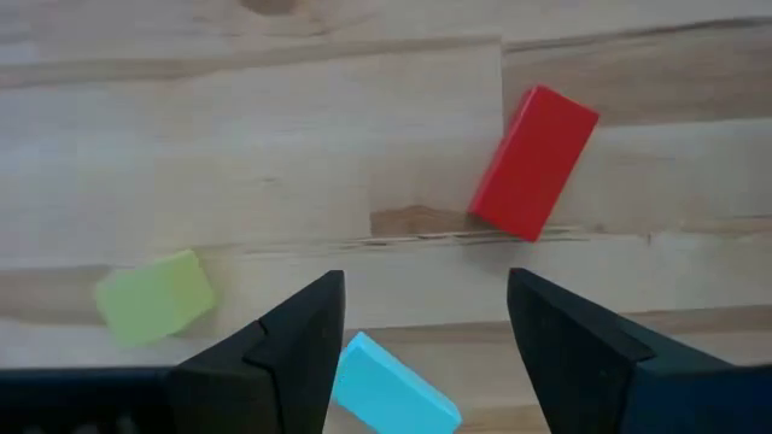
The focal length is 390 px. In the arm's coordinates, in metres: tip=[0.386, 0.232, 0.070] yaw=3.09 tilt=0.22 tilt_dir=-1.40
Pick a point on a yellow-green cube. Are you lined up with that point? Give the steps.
Yellow-green cube: at (155, 295)
Spot straight below the gripper: (424, 235)
Gap right in the picture ≈ -0.109 m
Gap up in the picture ≈ -0.020 m
Picture right, in the arm's axes = (cos(yaw), sin(yaw)) = (cos(3.09), sin(3.09)) = (-0.999, 0.052)
Picture up, in the arm's axes = (-sin(yaw), cos(yaw)) = (-0.052, -0.999)
Move = gap right × picture right + gap up × picture up = -0.109 × (-0.999, 0.052) + (-0.020) × (-0.052, -0.999) = (0.110, 0.014) m
New position = tip + move = (0.386, 0.232) + (0.110, 0.014) = (0.496, 0.246) m
Distance to move = √(0.110² + 0.014²) = 0.111 m
Lined up (within 0.02 m)? 0.111 ≥ 0.02, so no
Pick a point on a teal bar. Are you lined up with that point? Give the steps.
Teal bar: at (392, 385)
Spot straight below the gripper: (424, 235)
Gap right in the picture ≈ -0.015 m
Gap up in the picture ≈ -0.068 m
Picture right, in the arm's axes = (cos(yaw), sin(yaw)) = (cos(3.09), sin(3.09)) = (-0.999, 0.052)
Picture up, in the arm's axes = (-sin(yaw), cos(yaw)) = (-0.052, -0.999)
Move = gap right × picture right + gap up × picture up = -0.015 × (-0.999, 0.052) + (-0.068) × (-0.052, -0.999) = (0.019, 0.067) m
New position = tip + move = (0.386, 0.232) + (0.019, 0.067) = (0.405, 0.299) m
Distance to move = √(0.019² + 0.067²) = 0.070 m
Lined up (within 0.02 m)? 0.070 ≥ 0.02, so no
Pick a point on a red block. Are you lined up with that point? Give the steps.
Red block: at (531, 163)
Spot straight below the gripper: (424, 235)
Gap right in the picture ≈ 0.043 m
Gap up in the picture ≈ 0.033 m
Picture right, in the arm's axes = (cos(yaw), sin(yaw)) = (cos(3.09), sin(3.09)) = (-0.999, 0.052)
Picture up, in the arm's axes = (-sin(yaw), cos(yaw)) = (-0.052, -0.999)
Move = gap right × picture right + gap up × picture up = 0.043 × (-0.999, 0.052) + 0.033 × (-0.052, -0.999) = (-0.045, -0.031) m
New position = tip + move = (0.386, 0.232) + (-0.045, -0.031) = (0.341, 0.201) m
Distance to move = √((-0.045)² + (-0.031)²) = 0.055 m
Lined up (within 0.02 m)? 0.055 ≥ 0.02, so no
